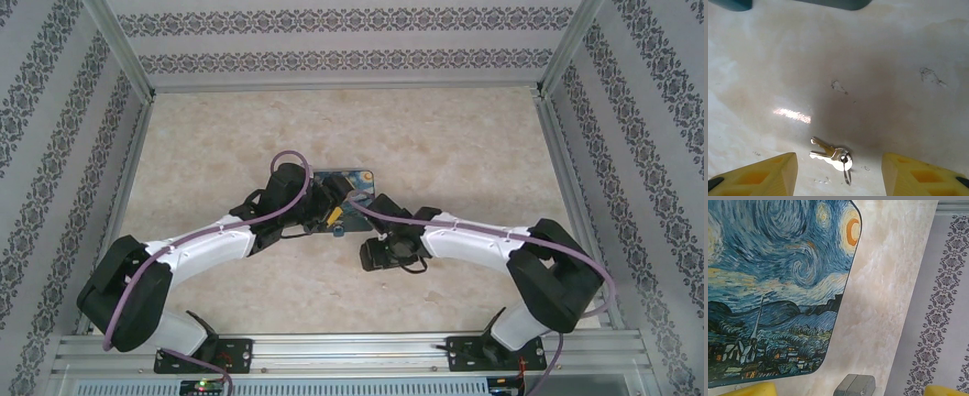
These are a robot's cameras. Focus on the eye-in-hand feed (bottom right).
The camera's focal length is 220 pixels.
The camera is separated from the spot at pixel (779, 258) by 11.8 centimetres.
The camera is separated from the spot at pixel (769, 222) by 11.0 centimetres.
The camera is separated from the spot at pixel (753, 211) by 10.2 centimetres.
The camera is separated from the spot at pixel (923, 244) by 61.9 centimetres.
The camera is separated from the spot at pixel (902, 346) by 68.1 centimetres.
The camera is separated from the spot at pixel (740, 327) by 10.7 centimetres.
